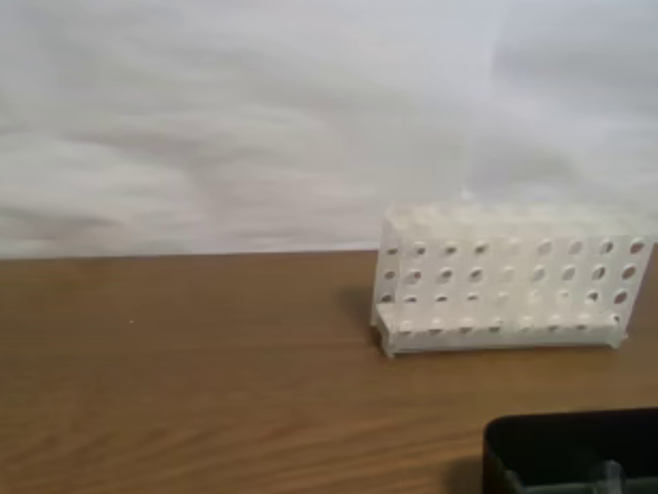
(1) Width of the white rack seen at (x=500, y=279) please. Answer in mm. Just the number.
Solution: 98
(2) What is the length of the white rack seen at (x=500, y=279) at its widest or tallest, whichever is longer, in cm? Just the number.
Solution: 18.0
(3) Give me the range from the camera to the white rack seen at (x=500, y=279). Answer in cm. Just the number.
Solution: 46.2
